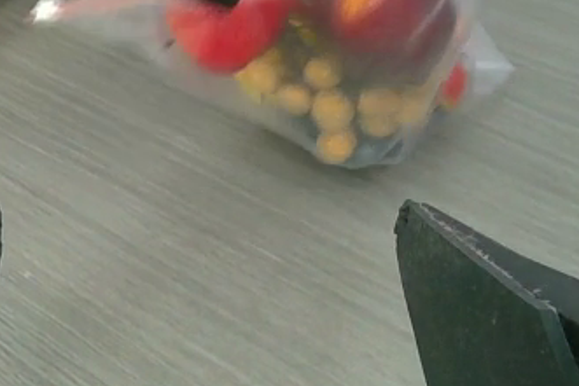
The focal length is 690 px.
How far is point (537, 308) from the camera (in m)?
0.086
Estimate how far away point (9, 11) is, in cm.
66.3
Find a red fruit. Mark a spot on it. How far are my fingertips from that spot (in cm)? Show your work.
Where the fingertips would meet: pixel (194, 218), depth: about 14.9 cm
Red fruit: pixel (223, 39), depth: about 41.0 cm
Forward = object depth - fingertip depth = 41.0 - 14.9 = 26.1 cm
Right of the fingertips: about 1.2 cm
Down from the fingertips: about -7.6 cm
Total distance = sqrt(forward^2 + right^2 + down^2) = sqrt(26.1^2 + 1.2^2 + (-7.6)^2) = 27.2 cm
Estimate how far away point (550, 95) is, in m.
0.545
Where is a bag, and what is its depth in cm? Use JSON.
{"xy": [350, 41], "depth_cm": 39.6}
